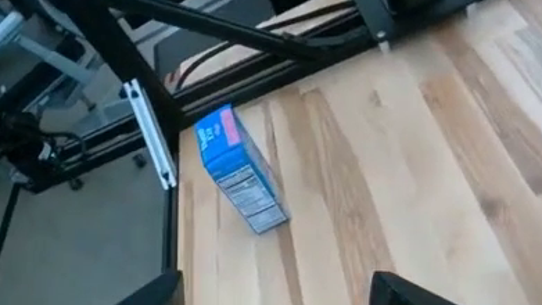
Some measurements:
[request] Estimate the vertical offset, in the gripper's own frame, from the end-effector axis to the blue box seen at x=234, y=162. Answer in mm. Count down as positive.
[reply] 45
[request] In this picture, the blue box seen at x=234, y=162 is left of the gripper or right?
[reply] left
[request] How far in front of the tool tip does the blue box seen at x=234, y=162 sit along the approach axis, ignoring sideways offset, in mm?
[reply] 311
